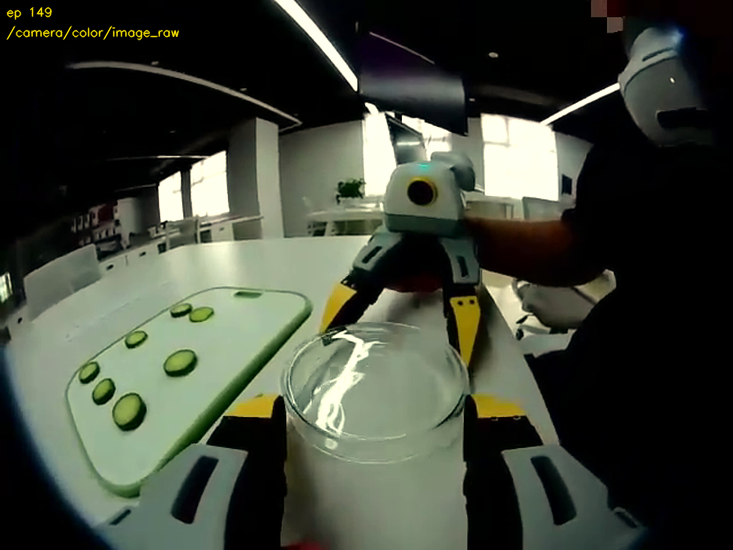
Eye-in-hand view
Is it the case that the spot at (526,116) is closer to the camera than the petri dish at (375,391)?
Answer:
No
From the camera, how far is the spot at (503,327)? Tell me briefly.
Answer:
20 cm.
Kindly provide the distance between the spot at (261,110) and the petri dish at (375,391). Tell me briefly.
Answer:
About 478 cm.
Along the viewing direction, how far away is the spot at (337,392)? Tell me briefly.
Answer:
Estimated at 13 cm.
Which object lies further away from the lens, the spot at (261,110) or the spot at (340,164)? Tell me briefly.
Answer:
That would be the spot at (340,164).
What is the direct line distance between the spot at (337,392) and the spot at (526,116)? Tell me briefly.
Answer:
roughly 543 cm
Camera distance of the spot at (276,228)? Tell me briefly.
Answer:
433 cm, roughly.
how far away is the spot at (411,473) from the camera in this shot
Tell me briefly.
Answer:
About 8 cm.
